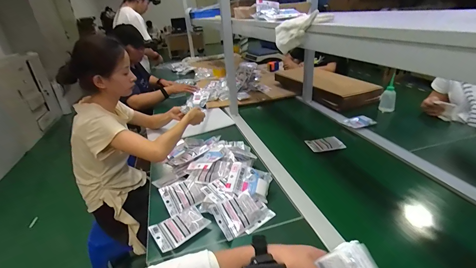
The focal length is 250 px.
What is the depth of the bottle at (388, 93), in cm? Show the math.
Endpoints: (395, 69), (390, 112)
Real size ≈ 21.2 cm
Apparent size = √((395 − 390)² + (112 − 69)²) = 43 px
Depth = focal length × real size / apparent size = 250 × 21.2 / 43 = 123.3 cm
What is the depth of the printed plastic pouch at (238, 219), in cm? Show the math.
Endpoints: (220, 228), (263, 202)
Real size ≈ 13.1 cm
Apparent size = √((263 − 220)² + (228 − 202)²) = 50 px
Depth = focal length × real size / apparent size = 250 × 13.1 / 50 = 65.5 cm
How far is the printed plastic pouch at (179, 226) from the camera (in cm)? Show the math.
Endpoints: (157, 245), (210, 220)
Real size ≈ 15.0 cm
Apparent size = √((210 − 157)² + (245 − 220)²) = 59 px
Depth = focal length × real size / apparent size = 250 × 15.0 / 59 = 63.6 cm
